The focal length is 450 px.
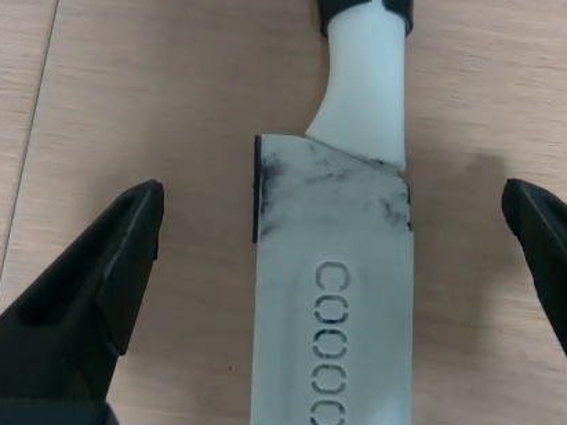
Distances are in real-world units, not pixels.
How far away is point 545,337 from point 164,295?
0.12 meters

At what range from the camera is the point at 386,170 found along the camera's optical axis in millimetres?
118

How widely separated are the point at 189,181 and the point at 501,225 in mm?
105

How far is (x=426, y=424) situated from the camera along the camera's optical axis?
0.14 metres

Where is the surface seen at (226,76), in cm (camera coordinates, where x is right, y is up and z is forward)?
(-1.9, 4.7, 15.6)

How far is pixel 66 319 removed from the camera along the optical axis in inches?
3.05

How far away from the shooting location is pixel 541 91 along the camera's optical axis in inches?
5.84

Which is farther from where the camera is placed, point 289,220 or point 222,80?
point 222,80

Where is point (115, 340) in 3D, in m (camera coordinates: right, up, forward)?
(-0.033, -0.025, 0.090)

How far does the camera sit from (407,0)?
0.13 m

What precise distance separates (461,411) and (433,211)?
0.211ft

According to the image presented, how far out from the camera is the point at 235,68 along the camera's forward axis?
0.511 ft

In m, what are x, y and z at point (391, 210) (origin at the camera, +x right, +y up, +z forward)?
(0.028, 0.001, 0.115)

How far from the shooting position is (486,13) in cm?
15.0

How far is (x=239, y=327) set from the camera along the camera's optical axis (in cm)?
14.4

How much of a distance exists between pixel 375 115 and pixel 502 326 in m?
0.08

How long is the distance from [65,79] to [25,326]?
0.11 metres

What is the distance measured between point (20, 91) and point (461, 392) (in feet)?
0.58

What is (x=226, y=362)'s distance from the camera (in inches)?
5.58

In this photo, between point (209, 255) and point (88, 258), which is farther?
point (209, 255)

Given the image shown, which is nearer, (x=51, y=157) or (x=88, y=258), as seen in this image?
(x=88, y=258)
